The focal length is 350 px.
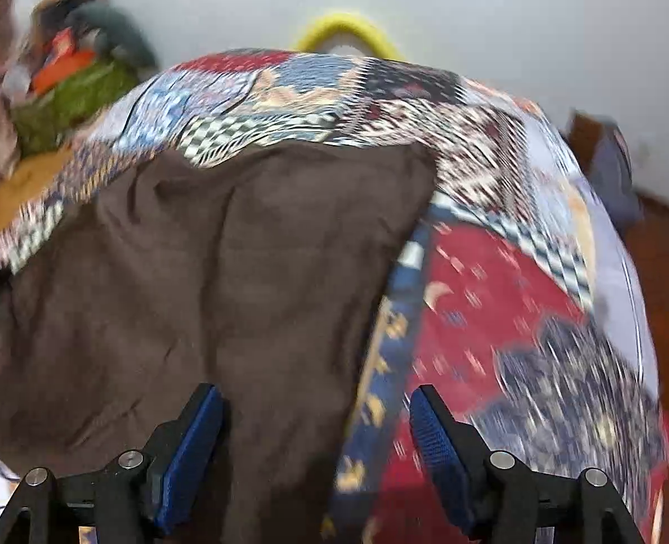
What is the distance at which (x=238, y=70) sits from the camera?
0.54 meters

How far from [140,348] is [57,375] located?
5.9cm

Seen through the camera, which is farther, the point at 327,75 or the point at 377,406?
the point at 327,75

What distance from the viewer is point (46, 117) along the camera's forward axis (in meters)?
1.00

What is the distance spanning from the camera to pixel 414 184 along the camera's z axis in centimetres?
20.9

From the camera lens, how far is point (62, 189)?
423mm

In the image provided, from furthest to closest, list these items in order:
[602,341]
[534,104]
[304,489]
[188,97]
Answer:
[188,97]
[534,104]
[602,341]
[304,489]

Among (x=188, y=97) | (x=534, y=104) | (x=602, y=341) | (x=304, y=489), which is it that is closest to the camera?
(x=304, y=489)

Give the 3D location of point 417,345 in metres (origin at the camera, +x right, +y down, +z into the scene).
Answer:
(0.038, 0.032, 0.149)

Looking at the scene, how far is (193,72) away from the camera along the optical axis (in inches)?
21.48

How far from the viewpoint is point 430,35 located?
0.98 m

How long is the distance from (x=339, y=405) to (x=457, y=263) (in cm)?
9.6

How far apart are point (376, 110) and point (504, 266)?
33.4 cm

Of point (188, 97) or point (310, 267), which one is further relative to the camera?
point (188, 97)

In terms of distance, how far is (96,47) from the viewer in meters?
0.99

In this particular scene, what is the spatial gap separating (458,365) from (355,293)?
0.06m

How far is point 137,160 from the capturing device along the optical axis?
45.6 centimetres

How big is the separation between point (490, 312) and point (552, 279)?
0.142 feet

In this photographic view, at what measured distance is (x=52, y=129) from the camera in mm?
1059

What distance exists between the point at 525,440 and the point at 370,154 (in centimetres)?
19.1

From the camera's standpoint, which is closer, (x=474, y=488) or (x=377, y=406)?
(x=474, y=488)

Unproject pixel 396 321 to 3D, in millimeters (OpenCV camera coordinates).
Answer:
(29, 23, 159)

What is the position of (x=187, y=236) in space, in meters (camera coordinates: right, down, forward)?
(-0.087, -0.022, 0.192)
